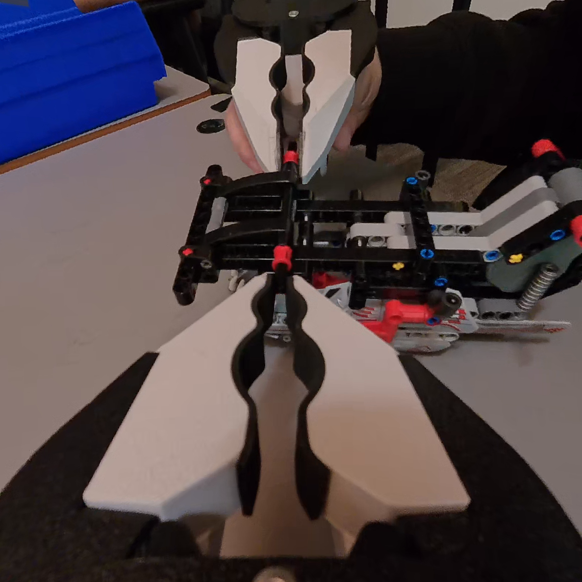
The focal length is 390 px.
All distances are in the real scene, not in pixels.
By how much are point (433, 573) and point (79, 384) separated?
0.221 metres

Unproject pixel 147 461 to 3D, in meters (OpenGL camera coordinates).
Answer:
(-0.026, -0.031, -0.068)

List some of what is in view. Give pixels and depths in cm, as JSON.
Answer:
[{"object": "grey table", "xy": [11, 309], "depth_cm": 26.6}]

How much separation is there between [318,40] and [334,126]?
0.205 feet

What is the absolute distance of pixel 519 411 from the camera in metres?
0.193

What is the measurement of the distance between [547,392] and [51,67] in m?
0.502

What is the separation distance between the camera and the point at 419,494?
0.064 metres

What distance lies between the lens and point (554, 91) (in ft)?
1.074

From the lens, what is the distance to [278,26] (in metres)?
0.239

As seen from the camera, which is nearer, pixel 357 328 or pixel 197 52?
pixel 357 328

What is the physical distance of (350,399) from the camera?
0.083m

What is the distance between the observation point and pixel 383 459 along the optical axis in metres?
0.070

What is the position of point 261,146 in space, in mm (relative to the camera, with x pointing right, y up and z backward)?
(-15, 69, -197)

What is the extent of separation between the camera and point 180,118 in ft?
1.528

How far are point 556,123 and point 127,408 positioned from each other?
1.287ft

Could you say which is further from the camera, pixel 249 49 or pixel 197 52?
pixel 197 52

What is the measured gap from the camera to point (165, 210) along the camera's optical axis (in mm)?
339

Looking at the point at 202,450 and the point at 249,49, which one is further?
the point at 249,49
